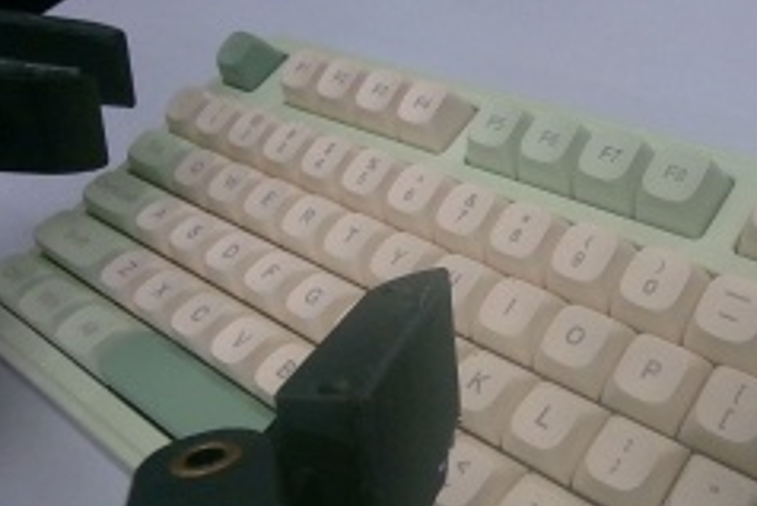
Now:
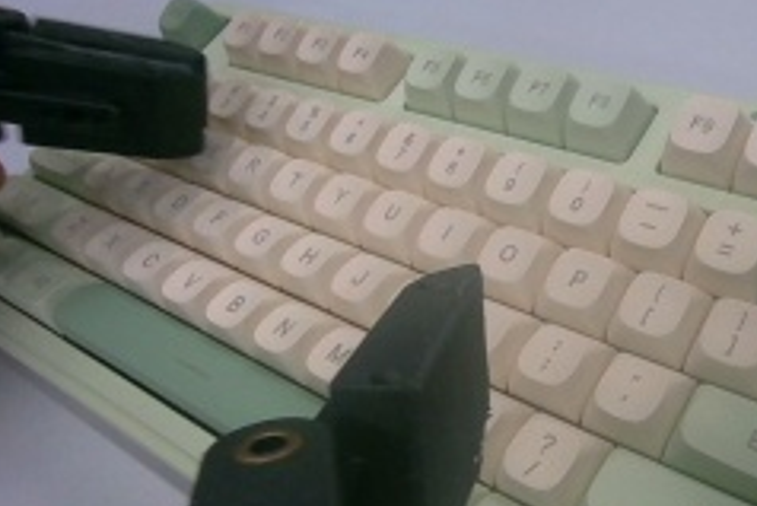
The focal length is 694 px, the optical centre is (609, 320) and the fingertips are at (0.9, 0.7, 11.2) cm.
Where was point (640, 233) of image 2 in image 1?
[720, 325]
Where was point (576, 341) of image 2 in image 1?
[648, 440]
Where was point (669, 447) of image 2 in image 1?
out of view
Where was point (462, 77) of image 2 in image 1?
[529, 137]
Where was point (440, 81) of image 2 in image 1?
[505, 138]
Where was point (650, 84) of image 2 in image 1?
[730, 158]
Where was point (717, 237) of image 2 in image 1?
out of view
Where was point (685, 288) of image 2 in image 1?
out of view
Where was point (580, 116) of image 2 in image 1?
[654, 188]
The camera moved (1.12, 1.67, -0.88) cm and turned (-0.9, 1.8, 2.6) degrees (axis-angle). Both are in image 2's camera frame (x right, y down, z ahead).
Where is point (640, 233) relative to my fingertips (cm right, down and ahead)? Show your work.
In image 1: (720, 325)
Lens distortion: small
Corrected for the turn = (720, 325) rotated by (0.9, -1.8, -2.6) degrees = (698, 310)
Disparity in y = 310 - 233 = 77 px
Pixels from centre = 310 - 320 = -10 px
Depth = (focal length * move down - pixels from centre * move ahead) / disparity = (694 * 1.67 - (-10) * (-0.88)) / 77 = (1158.98 - 8.8) / 77 = 1150.18 / 77 = 14.9 cm
Right of the camera = (x - centre x) * depth / focal length = (640 - 609) * 14.9 / 694 = 0.7 cm
Down from the camera = (y - centre y) * depth / focal length = (233 - 320) * 14.9 / 694 = -1.9 cm
Offset = (right, down, depth) - fingertips = (0.7, -1.9, 14.9) - (0.9, 0.7, 11.2) = (-0.2, -2.6, 3.7) cm
Between the fingers? no
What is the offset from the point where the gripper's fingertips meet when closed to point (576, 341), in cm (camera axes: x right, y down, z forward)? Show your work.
In image 1: (648, 440)
Lens distortion: small
Corrected for the turn = (648, 440) rotated by (0.9, -1.8, -2.6) degrees = (631, 427)
Disparity in y = 427 - 341 = 86 px
Pixels from centre = 427 - 320 = 107 px
Depth = (focal length * move down - pixels from centre * move ahead) / disparity = (694 * 1.67 - 107 * (-0.88)) / 86 = (1158.98 - (-94.16)) / 86 = 1253.14 / 86 = 14.6 cm
Right of the camera = (x - centre x) * depth / focal length = (576 - 609) * 14.6 / 694 = -0.7 cm
Down from the camera = (y - centre y) * depth / focal length = (341 - 320) * 14.6 / 694 = 0.4 cm
Offset = (right, down, depth) - fingertips = (-0.7, 0.4, 14.6) - (0.9, 0.7, 11.2) = (-1.6, -0.3, 3.4) cm
Between the fingers? no
